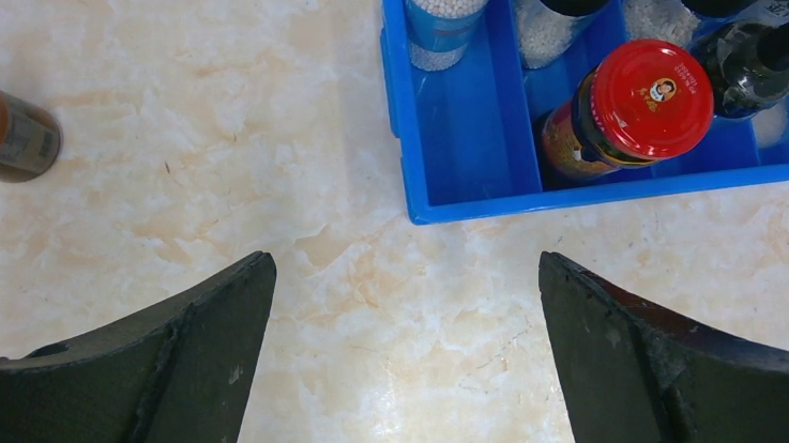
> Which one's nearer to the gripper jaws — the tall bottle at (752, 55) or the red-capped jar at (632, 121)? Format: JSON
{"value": "red-capped jar"}
